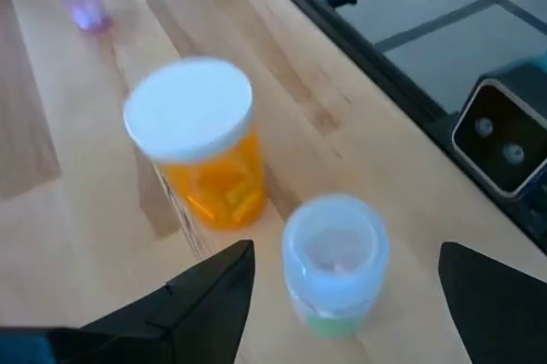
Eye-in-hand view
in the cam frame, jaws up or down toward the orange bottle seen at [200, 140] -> In this camera frame, the fingers aim at the orange bottle seen at [200, 140] once they move up.
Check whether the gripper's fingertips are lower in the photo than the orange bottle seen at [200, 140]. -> Yes.
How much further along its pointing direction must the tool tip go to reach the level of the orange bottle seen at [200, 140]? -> The along-axis distance from the fingertips to the orange bottle seen at [200, 140] works out to 21 millimeters.
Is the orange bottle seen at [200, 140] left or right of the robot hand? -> To line up with the orange bottle seen at [200, 140], the gripper must shift left.
